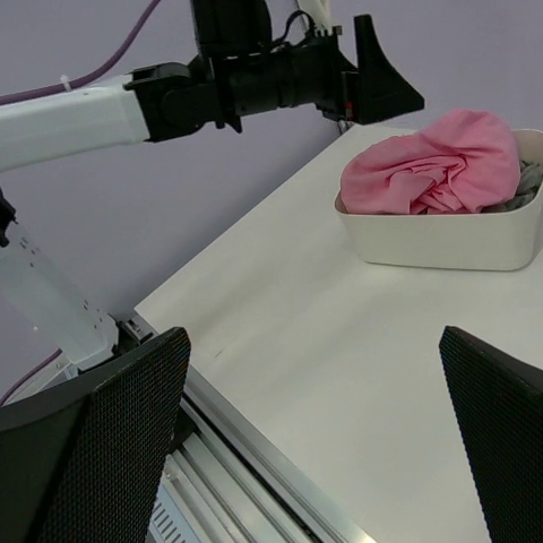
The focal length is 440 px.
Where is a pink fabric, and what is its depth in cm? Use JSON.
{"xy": [456, 166], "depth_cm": 59.7}
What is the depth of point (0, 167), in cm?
39.3
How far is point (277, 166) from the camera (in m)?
1.069
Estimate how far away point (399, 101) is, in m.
0.459
